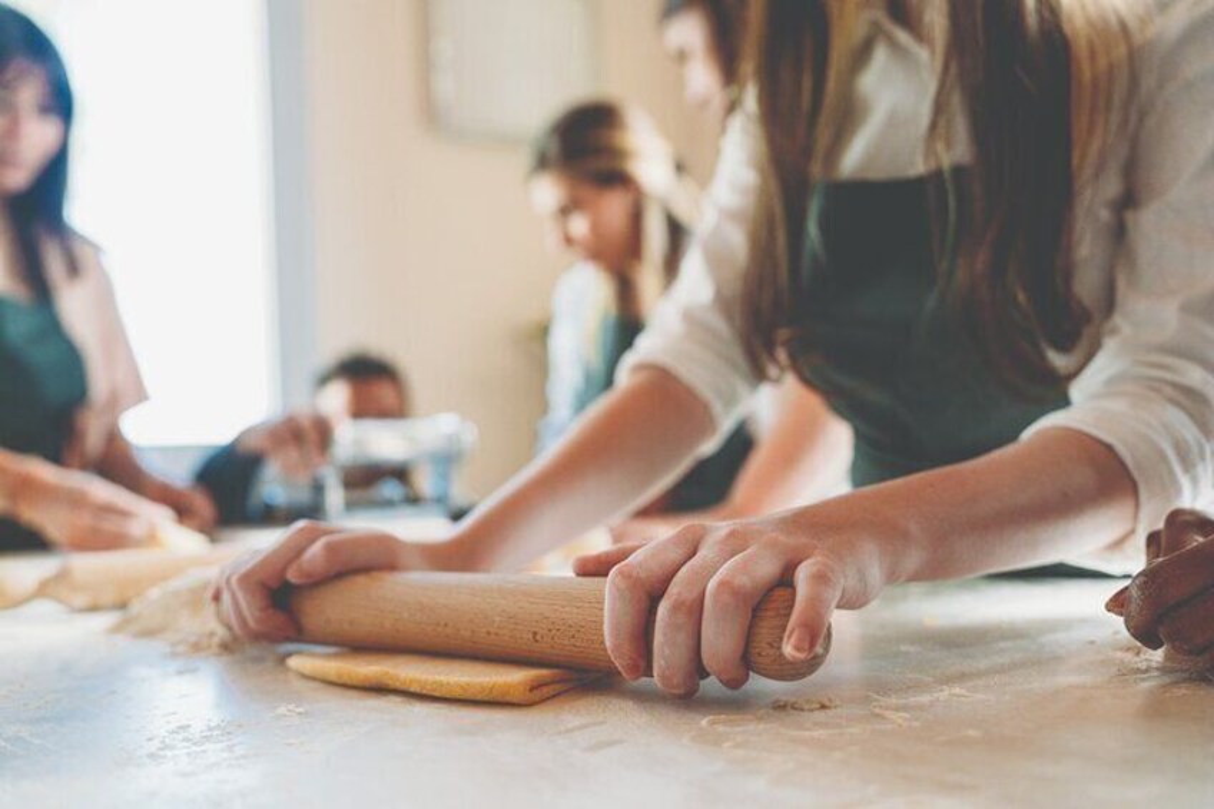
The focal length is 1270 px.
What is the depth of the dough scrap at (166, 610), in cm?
93.2
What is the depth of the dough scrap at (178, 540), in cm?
155.0
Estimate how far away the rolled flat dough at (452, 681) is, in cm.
68.8
